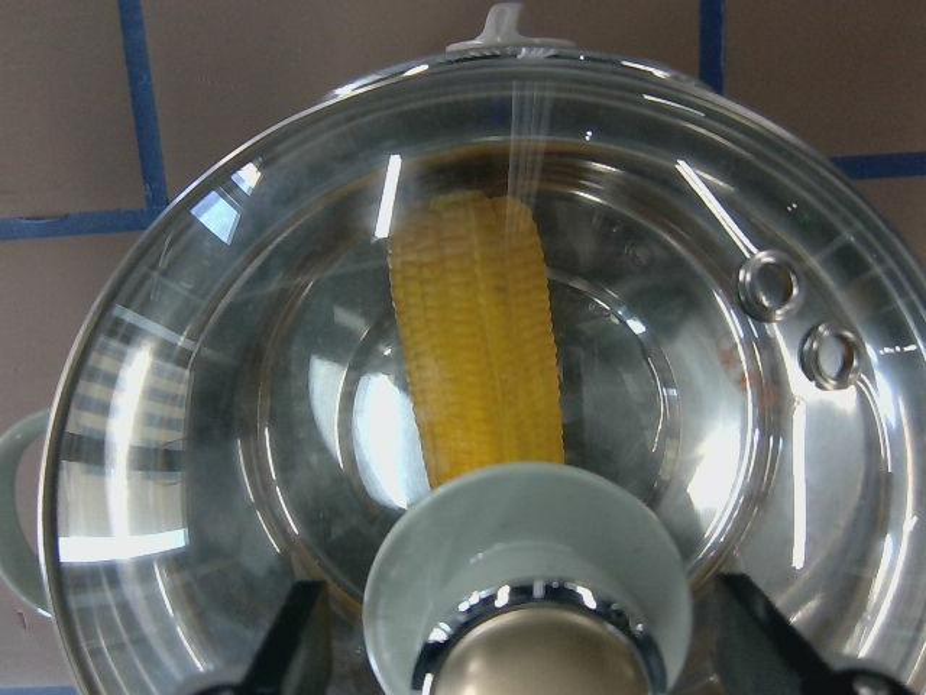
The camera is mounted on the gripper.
Distance from the jaw tips to the pot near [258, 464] along the approach axis, in mm? No need to be exact. Format: JSON -> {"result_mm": 76}
Find the offset of the corn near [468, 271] from the fingertip point, expressed in the gripper frame. Report lengths in mm. No need to be exact. Format: JSON Use signs: + is right and down and forward. -> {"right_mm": -12, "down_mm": -78, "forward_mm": 49}
how far should the hand go to the side and up or down to be in front of the pot
Report lengths in mm. No need to be exact. Format: JSON Count right and down as positive. -> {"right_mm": -85, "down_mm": -11}
